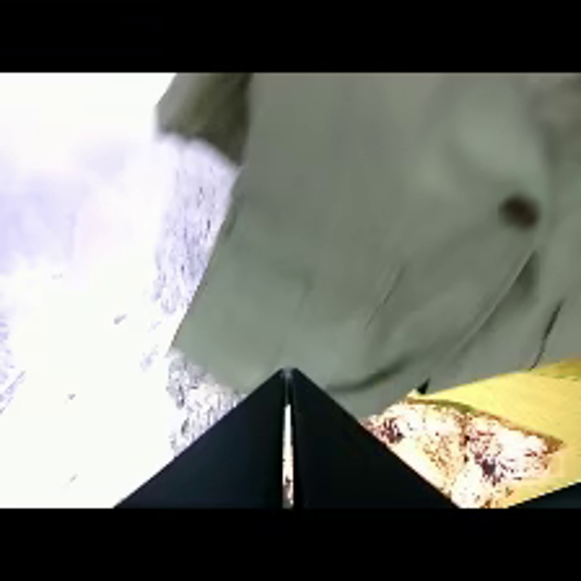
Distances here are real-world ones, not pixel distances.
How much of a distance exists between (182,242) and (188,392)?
0.523 feet

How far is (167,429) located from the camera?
22.40 inches

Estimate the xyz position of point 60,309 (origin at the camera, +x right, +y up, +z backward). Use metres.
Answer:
(-0.205, -0.010, -0.608)

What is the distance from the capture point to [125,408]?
57.9cm

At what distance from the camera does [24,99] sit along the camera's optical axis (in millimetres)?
672

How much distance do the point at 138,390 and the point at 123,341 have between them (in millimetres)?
52

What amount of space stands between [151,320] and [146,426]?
105mm

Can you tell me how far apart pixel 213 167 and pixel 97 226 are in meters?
0.138

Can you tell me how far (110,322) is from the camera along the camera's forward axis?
23.96 inches

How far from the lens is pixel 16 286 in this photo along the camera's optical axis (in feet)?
2.003

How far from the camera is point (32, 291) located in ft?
1.995

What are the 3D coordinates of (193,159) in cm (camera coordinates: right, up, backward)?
(-8.4, 15.1, -66.8)

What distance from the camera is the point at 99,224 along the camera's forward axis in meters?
0.638

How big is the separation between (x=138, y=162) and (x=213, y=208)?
0.314 ft

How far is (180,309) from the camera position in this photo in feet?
2.030

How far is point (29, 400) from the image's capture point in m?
0.578

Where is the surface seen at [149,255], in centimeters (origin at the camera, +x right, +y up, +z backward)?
(-12.4, 4.5, -63.3)

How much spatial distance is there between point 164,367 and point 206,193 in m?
0.190
